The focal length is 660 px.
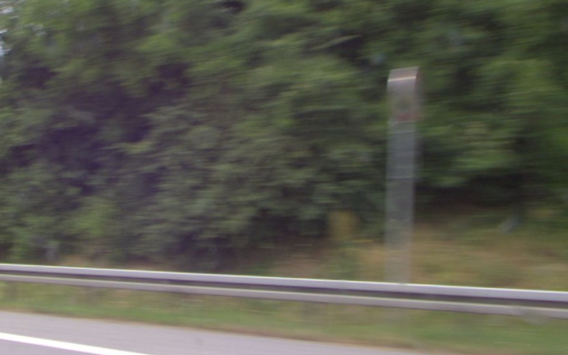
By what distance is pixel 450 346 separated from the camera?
28.8ft

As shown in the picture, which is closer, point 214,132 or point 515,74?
point 515,74

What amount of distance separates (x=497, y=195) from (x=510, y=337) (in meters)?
5.19

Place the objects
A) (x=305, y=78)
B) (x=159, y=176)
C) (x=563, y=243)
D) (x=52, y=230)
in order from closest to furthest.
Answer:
1. (x=563, y=243)
2. (x=305, y=78)
3. (x=52, y=230)
4. (x=159, y=176)

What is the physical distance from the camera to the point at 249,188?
46.1ft

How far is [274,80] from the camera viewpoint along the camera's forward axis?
14.0 m

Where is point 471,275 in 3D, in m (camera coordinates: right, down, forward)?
(3.23, 1.69, 12.67)

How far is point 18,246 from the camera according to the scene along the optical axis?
15.4 metres

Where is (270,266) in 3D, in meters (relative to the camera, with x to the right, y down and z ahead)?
(-0.32, 1.79, 14.09)

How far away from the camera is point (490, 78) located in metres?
13.1

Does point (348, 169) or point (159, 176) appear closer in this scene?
point (348, 169)

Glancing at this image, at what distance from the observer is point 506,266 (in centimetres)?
1252

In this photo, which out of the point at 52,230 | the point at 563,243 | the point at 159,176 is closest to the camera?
the point at 563,243

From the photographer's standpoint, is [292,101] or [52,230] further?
[52,230]

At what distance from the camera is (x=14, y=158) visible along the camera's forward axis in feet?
59.7

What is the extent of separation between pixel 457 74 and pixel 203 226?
576 centimetres

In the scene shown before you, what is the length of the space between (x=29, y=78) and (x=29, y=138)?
1.58m

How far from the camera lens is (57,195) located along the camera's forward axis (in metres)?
15.9

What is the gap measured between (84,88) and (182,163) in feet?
9.21

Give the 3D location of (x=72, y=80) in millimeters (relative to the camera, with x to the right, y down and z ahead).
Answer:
(-4719, -2123, 14473)

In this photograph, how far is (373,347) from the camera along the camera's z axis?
8632 millimetres

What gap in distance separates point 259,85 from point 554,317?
8.21 metres

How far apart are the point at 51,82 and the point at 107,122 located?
8.47ft
